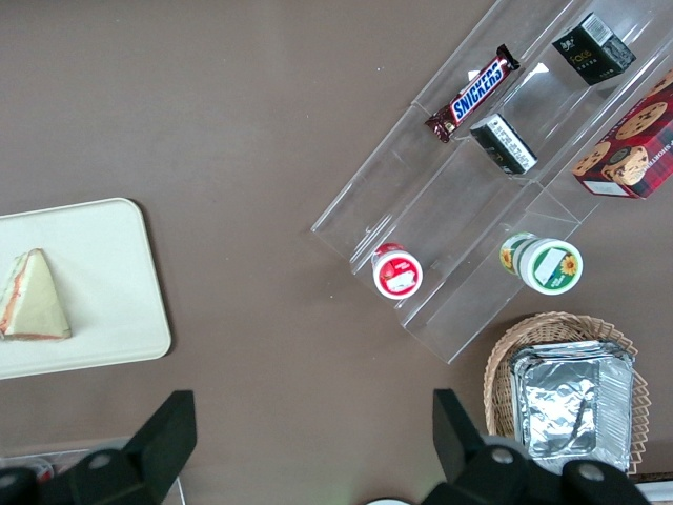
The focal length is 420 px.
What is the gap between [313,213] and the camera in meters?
0.614

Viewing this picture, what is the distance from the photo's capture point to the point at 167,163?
0.606 m

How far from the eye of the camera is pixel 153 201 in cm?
61.6

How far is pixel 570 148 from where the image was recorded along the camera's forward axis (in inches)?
21.47

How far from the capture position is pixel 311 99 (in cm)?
58.3

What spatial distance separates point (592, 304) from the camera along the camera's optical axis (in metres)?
0.633

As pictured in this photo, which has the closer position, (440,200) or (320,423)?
(440,200)

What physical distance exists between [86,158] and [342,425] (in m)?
0.560

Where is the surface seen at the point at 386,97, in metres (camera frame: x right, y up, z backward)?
(0.060, 0.212, -0.581)

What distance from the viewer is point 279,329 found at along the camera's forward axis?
64.8 cm

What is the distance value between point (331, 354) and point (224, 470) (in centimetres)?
27.6

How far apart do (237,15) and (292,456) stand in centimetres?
66.9

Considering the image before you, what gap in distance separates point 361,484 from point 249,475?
0.185 meters

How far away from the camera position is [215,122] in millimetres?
592

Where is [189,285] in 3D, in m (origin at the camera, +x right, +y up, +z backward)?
(-0.234, -0.056, -0.639)

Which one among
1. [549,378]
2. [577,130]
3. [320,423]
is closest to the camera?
[577,130]

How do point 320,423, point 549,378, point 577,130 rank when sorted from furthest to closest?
point 320,423 > point 549,378 > point 577,130

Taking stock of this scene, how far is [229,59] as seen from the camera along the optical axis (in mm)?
577

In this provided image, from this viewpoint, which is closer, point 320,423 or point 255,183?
point 255,183

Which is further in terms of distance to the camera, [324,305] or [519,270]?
[324,305]

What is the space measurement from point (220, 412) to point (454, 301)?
1.356ft

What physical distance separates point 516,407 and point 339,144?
454 mm

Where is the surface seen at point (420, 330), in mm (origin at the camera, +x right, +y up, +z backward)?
(118, -124, -636)
